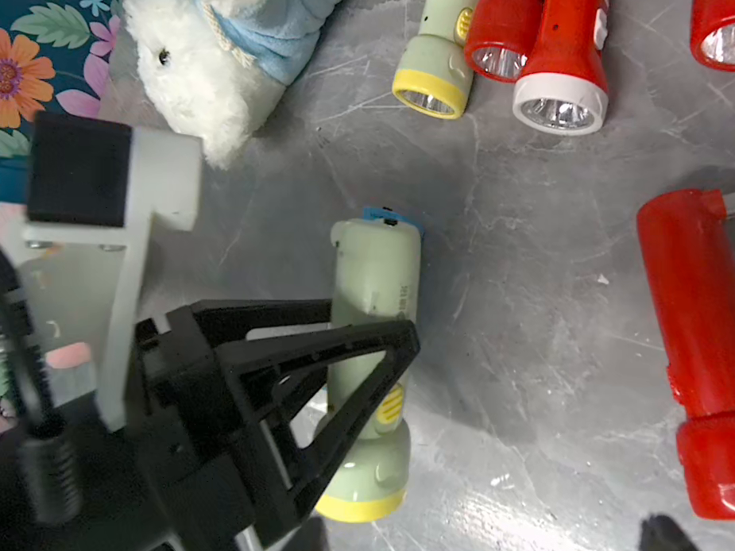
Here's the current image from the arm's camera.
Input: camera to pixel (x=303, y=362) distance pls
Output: Pixel (x=303, y=362) appears at a camera distance of 8.6 in.
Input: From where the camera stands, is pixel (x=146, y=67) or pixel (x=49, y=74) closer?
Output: Of pixel (x=146, y=67) and pixel (x=49, y=74), the shallower in depth is pixel (x=146, y=67).
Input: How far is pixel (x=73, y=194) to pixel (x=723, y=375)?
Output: The 3D distance between pixel (x=73, y=194) and pixel (x=723, y=375) comes to 9.0 in.
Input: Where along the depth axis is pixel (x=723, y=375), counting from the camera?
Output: Pixel (x=723, y=375) is at a depth of 7.2 in.
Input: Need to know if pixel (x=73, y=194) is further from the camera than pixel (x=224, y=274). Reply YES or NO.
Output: NO
